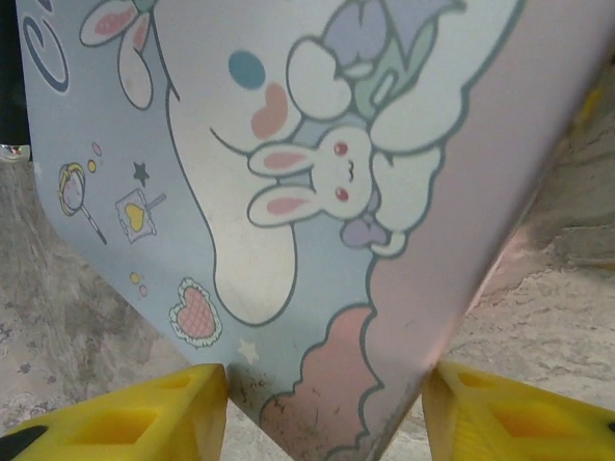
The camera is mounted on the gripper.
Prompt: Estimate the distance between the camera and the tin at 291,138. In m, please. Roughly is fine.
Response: 0.07

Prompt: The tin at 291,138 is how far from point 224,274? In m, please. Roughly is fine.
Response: 0.03

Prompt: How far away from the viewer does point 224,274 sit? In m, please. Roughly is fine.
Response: 0.09

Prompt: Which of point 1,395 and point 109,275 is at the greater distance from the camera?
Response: point 1,395

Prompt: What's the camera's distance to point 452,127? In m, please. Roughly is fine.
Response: 0.05

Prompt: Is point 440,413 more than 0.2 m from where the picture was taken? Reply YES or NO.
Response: NO

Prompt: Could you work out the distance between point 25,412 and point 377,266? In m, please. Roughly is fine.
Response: 0.56

